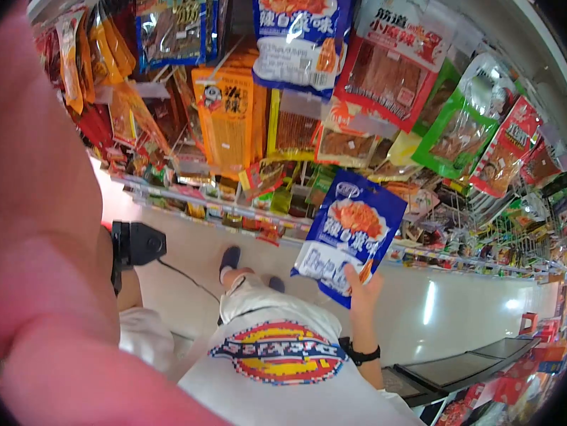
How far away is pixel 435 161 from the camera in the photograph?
322 mm

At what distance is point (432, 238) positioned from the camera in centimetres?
104.5

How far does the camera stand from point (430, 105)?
28.6 cm

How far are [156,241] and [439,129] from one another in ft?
1.358

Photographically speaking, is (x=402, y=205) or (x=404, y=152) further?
(x=404, y=152)

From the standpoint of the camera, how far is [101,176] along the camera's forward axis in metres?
1.250

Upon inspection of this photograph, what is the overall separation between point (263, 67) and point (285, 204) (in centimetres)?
73.5

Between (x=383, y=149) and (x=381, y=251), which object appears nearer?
(x=381, y=251)

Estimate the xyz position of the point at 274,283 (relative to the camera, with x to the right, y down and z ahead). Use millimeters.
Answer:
(-56, 469, 1395)

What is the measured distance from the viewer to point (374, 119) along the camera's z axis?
320 mm

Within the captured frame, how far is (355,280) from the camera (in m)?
0.393

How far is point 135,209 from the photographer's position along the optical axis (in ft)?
4.693

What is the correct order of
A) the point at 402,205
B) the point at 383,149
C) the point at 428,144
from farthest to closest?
the point at 383,149 > the point at 402,205 > the point at 428,144

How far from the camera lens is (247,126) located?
0.489 metres

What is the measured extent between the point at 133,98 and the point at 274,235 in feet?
3.497

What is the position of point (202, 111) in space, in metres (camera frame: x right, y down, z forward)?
(-0.194, -0.248, 0.462)

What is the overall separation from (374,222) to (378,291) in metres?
0.142

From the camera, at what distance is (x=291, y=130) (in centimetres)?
61.3

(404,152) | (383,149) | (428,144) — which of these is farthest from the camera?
(383,149)

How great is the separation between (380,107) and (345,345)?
0.503 metres

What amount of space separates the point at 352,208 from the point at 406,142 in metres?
0.200

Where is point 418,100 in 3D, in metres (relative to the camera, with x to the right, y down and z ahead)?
(0.239, -0.194, 0.288)
